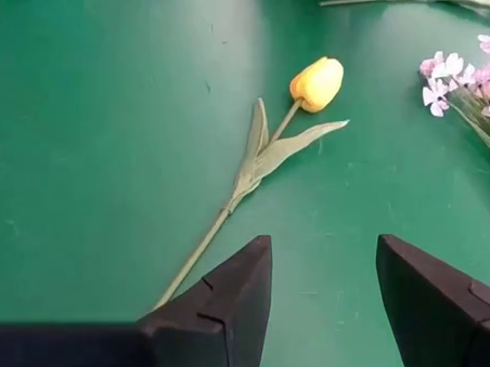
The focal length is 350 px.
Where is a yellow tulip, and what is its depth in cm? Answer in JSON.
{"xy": [316, 82], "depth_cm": 27.0}
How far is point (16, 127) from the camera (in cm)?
23.0
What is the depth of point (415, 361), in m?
0.085
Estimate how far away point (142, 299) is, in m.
0.191
